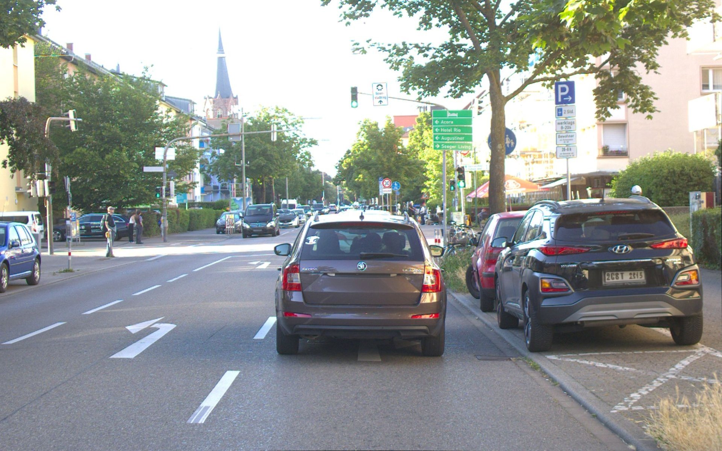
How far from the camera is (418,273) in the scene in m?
12.1

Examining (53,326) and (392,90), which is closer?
(53,326)

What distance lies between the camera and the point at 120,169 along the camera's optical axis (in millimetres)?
71832

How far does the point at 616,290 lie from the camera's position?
42.3ft

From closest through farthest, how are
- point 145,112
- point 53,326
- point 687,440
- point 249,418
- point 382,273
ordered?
point 687,440 < point 249,418 < point 382,273 < point 53,326 < point 145,112

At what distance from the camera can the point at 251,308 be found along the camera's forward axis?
1925 centimetres

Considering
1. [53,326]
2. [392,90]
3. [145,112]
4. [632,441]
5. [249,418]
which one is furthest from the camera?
[145,112]

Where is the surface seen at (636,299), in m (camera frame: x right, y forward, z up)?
(2.78, 12.90, -0.78)

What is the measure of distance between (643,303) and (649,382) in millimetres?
1854

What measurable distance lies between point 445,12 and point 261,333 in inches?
491

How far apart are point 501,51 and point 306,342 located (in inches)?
430

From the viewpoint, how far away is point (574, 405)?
1025cm

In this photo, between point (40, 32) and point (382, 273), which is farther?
point (40, 32)

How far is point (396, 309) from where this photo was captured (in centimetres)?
1206

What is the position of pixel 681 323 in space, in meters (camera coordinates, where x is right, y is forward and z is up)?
(3.30, 13.16, -1.04)

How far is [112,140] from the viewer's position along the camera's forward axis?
72378 mm

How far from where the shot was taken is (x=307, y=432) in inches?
343

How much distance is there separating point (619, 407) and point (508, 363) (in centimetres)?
311

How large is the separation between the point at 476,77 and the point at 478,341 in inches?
394

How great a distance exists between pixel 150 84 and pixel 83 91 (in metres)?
4.09

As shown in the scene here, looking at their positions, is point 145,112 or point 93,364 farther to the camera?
point 145,112

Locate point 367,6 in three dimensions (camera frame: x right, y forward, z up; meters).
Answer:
(0.18, 24.77, 4.09)

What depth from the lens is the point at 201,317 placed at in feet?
58.1
